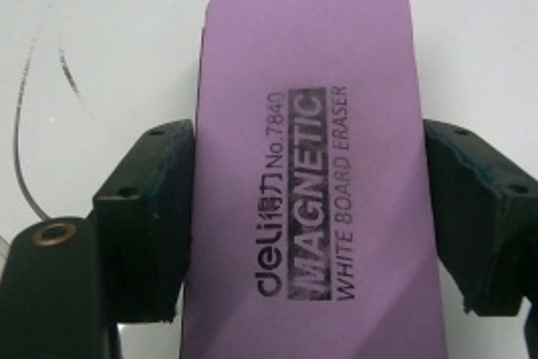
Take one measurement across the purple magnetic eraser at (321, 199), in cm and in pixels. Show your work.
Real span ≈ 5.1 cm
Edges: (194, 199), (428, 199)
Span in pixels = 428 - 194 = 234 px
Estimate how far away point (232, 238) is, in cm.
9.3
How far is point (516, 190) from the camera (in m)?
0.073
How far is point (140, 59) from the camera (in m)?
0.142
